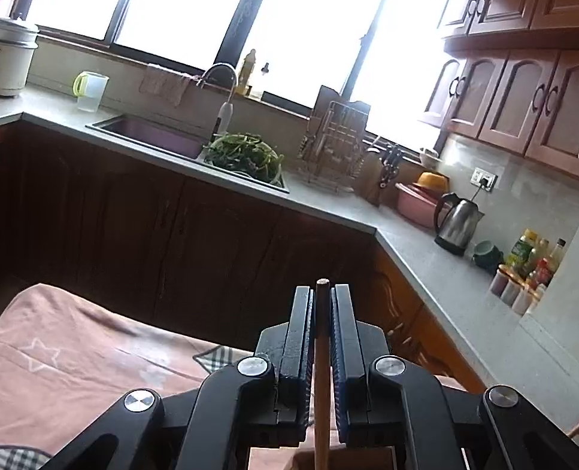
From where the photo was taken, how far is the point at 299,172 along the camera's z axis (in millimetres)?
1698

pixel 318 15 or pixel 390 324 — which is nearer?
pixel 390 324

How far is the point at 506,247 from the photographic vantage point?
4.339ft

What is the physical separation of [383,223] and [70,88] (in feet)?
5.333

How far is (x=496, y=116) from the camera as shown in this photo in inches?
46.84

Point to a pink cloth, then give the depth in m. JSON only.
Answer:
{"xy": [54, 365], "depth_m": 0.381}

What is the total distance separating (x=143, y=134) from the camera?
1452 mm

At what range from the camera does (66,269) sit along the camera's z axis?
1.293 meters

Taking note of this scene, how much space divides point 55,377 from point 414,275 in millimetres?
928

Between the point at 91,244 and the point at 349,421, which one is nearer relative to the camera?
the point at 349,421

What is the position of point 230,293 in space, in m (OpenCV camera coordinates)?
(-0.230, 0.229, 1.412)

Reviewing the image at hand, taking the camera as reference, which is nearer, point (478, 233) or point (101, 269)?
point (101, 269)

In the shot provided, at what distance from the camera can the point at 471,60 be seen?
1.400 meters

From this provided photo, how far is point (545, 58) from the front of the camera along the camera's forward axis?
0.946m

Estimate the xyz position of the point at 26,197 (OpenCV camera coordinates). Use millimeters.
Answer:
(-1018, -118, 1154)

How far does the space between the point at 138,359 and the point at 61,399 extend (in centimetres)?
13.7

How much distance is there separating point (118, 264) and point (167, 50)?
1134mm

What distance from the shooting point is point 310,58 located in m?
1.782
